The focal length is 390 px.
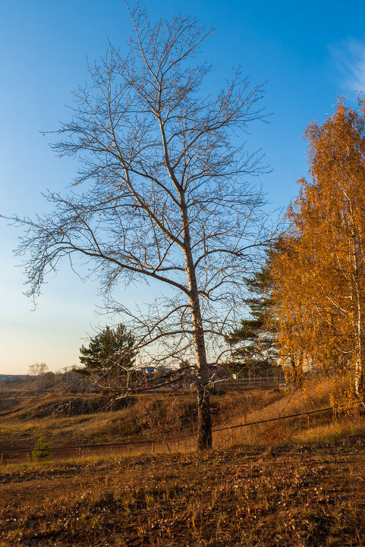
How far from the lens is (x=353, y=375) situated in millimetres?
13964

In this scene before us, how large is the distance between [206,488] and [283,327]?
11002 mm

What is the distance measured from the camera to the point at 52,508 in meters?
5.34

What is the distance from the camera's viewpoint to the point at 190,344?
30.0 ft

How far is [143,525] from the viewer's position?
4589 mm

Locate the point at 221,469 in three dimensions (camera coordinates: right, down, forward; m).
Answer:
(0.69, 3.47, 6.98)

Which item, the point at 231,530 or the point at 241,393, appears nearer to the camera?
the point at 231,530

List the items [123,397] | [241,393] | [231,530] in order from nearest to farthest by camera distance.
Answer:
[231,530]
[123,397]
[241,393]

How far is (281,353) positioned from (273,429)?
3.38 metres

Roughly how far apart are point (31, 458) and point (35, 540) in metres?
17.3

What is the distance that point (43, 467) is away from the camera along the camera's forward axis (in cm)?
980

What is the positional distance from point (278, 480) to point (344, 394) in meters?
10.8

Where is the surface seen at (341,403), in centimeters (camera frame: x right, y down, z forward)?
(596, 485, 1463)

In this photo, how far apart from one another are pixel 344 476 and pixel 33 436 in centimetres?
2889

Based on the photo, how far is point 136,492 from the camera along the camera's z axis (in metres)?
5.63

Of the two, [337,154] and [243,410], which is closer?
[337,154]

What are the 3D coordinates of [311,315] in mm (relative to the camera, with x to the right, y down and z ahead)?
(4921, 1590, 14858)

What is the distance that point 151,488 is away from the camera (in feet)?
18.9

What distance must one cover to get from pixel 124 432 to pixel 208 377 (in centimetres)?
2359

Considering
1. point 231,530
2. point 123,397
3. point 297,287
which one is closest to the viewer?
point 231,530

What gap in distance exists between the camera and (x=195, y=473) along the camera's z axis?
6854 millimetres

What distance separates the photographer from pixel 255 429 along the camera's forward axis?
14.8 metres

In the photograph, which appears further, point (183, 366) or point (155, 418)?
point (155, 418)
